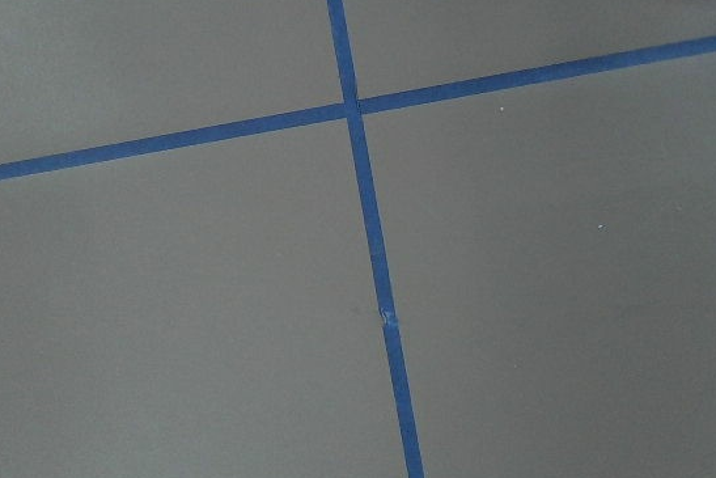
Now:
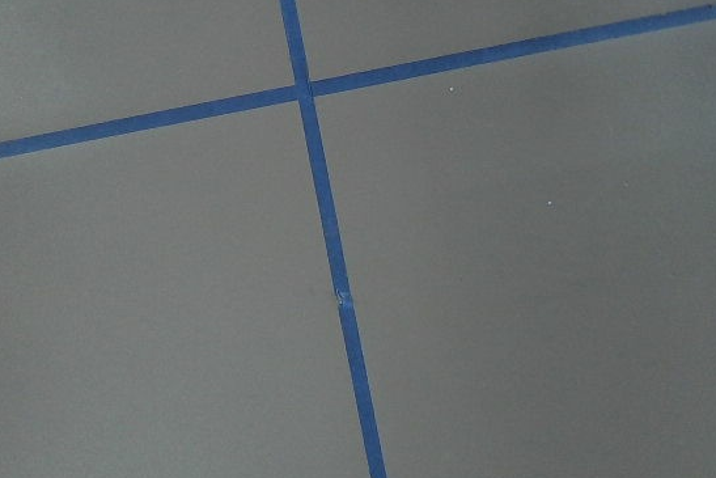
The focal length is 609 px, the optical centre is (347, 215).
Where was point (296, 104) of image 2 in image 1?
[344, 121]
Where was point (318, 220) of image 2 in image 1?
[364, 239]
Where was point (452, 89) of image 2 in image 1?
[502, 109]
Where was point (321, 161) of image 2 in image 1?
[368, 180]
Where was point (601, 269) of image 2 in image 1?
[651, 294]
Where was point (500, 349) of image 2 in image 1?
[546, 373]
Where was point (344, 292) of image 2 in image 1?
[389, 312]
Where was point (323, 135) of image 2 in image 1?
[371, 153]
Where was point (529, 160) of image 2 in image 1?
[580, 182]
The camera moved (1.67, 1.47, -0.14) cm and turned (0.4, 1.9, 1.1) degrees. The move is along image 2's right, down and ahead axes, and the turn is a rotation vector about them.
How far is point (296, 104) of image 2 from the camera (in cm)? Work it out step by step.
Same point in image 1: (344, 121)
Lens distortion: small
Without the rotation = (344, 121) rotated by (-0.4, -1.9, -1.1) degrees = (322, 126)
Shift in x = 322 - 296 = 26 px
Pixels from centre = 322 - 347 = -25 px
Depth = (focal length × move right - pixels from centre × move ahead) / shift = (609 × 1.67 - (-25) × (-0.14)) / 26 = (1017.03 - 3.5) / 26 = 1013.53 / 26 = 39.0 cm
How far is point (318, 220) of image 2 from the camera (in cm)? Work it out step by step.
Same point in image 1: (364, 239)
Lens distortion: small
Without the rotation = (364, 239) rotated by (-0.4, -1.9, -1.1) degrees = (344, 243)
Shift in x = 344 - 318 = 26 px
Pixels from centre = 344 - 347 = -3 px
Depth = (focal length × move right - pixels from centre × move ahead) / shift = (609 × 1.67 - (-3) × (-0.14)) / 26 = (1017.03 - 0.42) / 26 = 1016.61 / 26 = 39.1 cm
